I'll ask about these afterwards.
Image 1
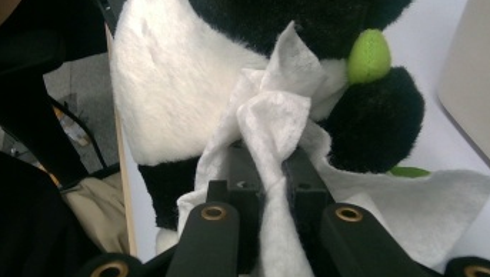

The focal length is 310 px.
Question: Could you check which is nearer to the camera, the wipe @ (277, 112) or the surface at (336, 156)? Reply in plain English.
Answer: It's the wipe @ (277, 112).

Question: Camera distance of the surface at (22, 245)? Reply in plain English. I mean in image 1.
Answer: 30.3 centimeters.

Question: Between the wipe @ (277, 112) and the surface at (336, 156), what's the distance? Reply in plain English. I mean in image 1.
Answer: Best guess: 4.3 centimeters.

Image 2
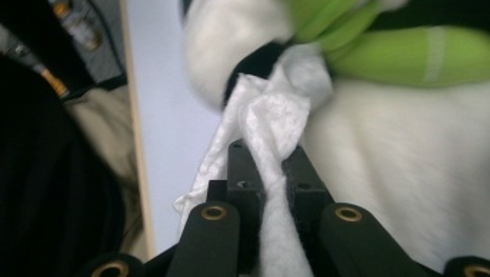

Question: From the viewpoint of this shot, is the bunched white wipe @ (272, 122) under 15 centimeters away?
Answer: yes

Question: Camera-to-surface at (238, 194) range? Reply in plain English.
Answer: The depth is 7.6 centimeters.

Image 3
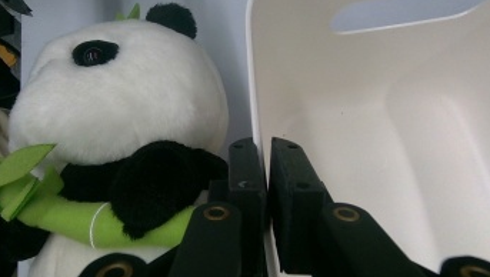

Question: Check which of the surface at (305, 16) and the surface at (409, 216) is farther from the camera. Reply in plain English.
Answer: I think the surface at (409, 216).

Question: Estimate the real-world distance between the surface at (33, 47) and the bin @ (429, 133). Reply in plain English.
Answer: The distance is about 36.4 centimeters.

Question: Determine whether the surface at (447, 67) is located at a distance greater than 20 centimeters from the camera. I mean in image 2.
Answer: no

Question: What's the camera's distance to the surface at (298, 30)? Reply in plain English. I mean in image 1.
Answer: Roughly 10.8 centimeters from the viewpoint.

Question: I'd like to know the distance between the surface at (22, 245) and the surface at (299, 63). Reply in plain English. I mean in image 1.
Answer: About 34.6 centimeters, straight-line.

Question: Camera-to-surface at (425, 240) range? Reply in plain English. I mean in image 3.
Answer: Estimated at 22.8 centimeters.

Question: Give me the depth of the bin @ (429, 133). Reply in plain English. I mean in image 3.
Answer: Roughly 24.6 centimeters.

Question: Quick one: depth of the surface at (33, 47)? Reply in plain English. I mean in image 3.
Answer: It's 29.4 centimeters away.

